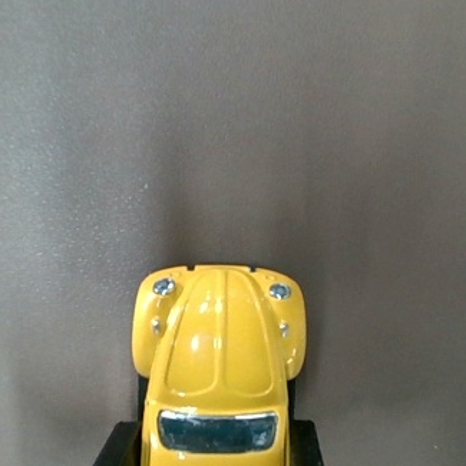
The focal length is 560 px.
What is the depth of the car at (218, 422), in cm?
13.8
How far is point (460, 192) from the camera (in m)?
0.168
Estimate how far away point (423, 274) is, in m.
0.169
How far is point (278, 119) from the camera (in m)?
0.161
